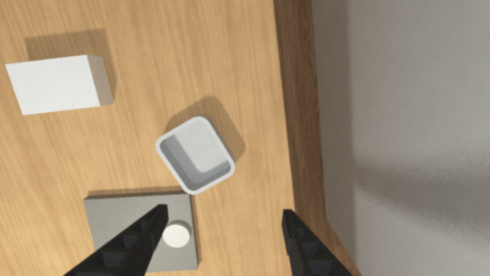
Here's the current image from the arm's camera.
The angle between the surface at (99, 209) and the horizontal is 0°.
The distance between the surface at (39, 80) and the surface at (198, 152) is 0.290 m.
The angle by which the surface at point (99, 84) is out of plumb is 0°.
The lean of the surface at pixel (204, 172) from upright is 90°.
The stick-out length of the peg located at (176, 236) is 0.009 m.
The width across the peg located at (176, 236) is 0.055 m.
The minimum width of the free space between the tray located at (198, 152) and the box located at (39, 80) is 0.109 m.
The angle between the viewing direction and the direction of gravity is 14°.
